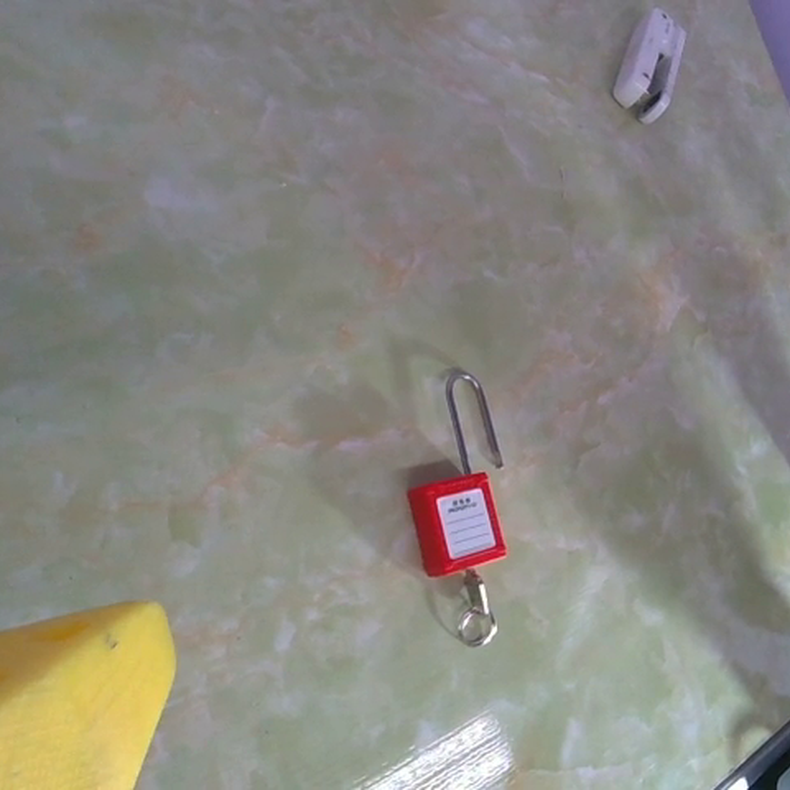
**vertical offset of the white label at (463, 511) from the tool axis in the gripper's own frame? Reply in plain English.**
It's 13.7 centimeters down.

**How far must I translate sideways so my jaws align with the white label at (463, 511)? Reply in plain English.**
1.5 centimeters to the left.

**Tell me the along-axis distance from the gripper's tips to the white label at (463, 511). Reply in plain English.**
Around 18.6 centimeters forward.

